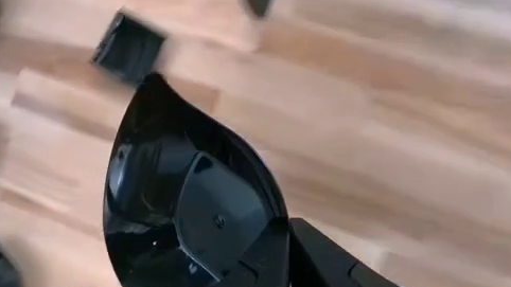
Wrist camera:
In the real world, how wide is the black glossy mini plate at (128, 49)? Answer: 5.9 cm or so.
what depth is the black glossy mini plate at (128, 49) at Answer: Estimated at 34.9 cm.
